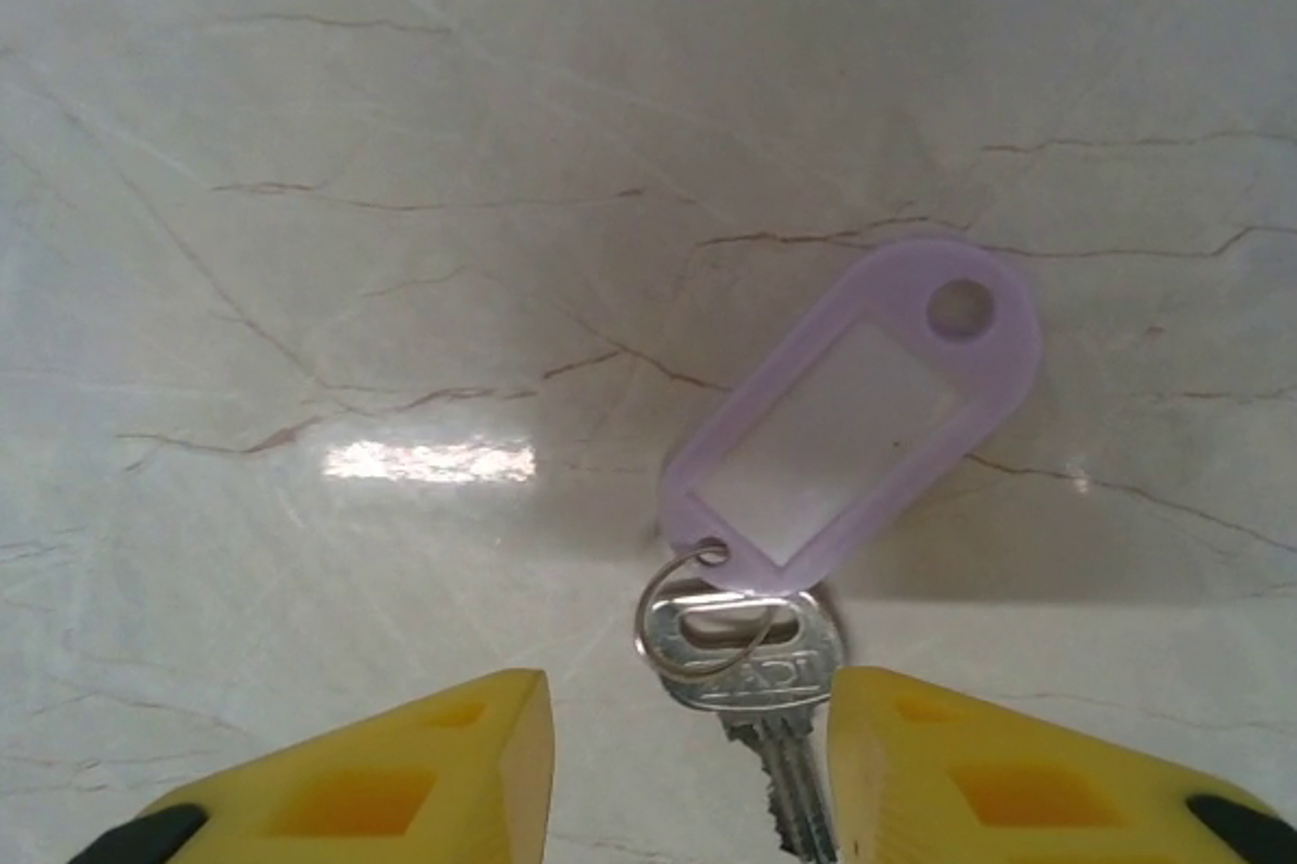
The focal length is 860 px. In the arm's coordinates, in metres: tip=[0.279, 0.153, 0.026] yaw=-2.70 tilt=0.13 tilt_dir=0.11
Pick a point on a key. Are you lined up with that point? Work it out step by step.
Key: pixel (775, 714)
Spot straight below the gripper: (702, 614)
Offset right in the image: about 0.010 m
Offset up in the image: about -0.016 m
Image right, in the arm's axes = (cos(yaw), sin(yaw)) = (cos(-2.70), sin(-2.70)) = (-0.904, -0.427)
Image up, in the arm's axes = (-sin(yaw), cos(yaw)) = (0.427, -0.904)
Move = offset right * image right + offset up * image up = 0.010 * (-0.904, -0.427) + (-0.016) * (0.427, -0.904) = (-0.016, 0.010) m
Target = tip + move = (0.279, 0.153) + (-0.016, 0.010) = (0.263, 0.163) m
Distance to move = sqrt((-0.016)^2 + 0.010^2) = 0.019 m
Lined up (within 0.02 m)? 0.019 < 0.02, so yes
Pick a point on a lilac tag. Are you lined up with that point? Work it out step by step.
Lilac tag: pixel (858, 421)
Spot straight below the gripper: (702, 614)
Offset right in the image: about 0.018 m
Offset up in the image: about 0.028 m
Image right, in the arm's axes = (cos(yaw), sin(yaw)) = (cos(-2.70), sin(-2.70)) = (-0.904, -0.427)
Image up, in the arm's axes = (-sin(yaw), cos(yaw)) = (0.427, -0.904)
Move = offset right * image right + offset up * image up = 0.018 * (-0.904, -0.427) + 0.028 * (0.427, -0.904) = (-0.004, -0.033) m
Target = tip + move = (0.279, 0.153) + (-0.004, -0.033) = (0.275, 0.120) m
Distance to move = sqrt((-0.004)^2 + (-0.033)^2) = 0.033 m
Lined up (within 0.02 m)? 0.033 >= 0.02, so no
